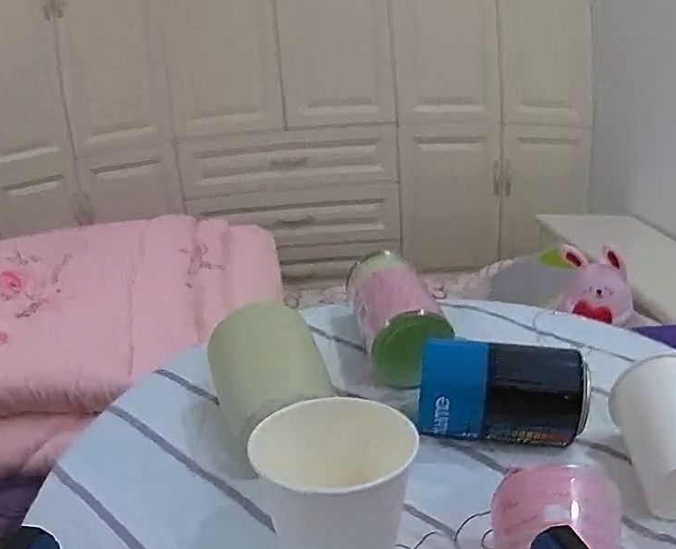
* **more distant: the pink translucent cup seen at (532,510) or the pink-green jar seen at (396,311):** pink-green jar
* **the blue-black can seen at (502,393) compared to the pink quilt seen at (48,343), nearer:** blue-black can
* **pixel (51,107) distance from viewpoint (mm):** 1843
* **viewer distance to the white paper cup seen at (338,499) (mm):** 203
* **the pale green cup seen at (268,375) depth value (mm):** 335
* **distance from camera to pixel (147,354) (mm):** 878
